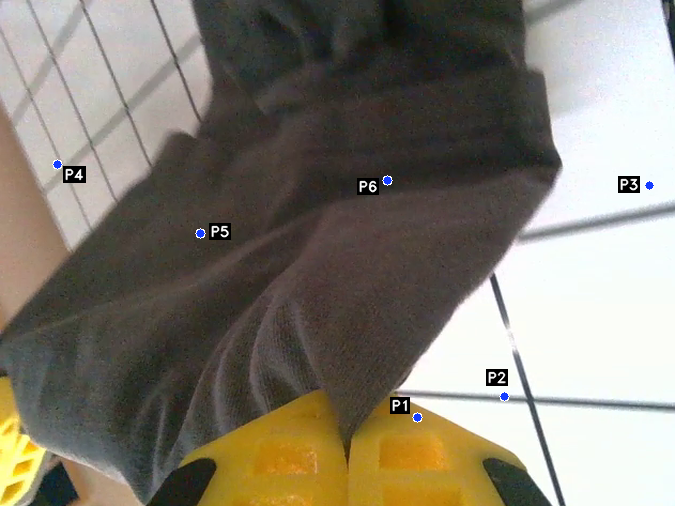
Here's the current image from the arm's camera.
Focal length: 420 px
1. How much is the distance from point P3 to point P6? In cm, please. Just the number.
11.6
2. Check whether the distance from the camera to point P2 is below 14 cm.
nope
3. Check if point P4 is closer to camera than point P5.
nope
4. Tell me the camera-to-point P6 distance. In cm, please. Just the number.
20.8
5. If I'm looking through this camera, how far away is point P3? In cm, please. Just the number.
18.5
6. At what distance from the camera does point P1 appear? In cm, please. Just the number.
7.5
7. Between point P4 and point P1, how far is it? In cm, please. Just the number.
62.5
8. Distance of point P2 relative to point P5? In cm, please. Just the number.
21.0
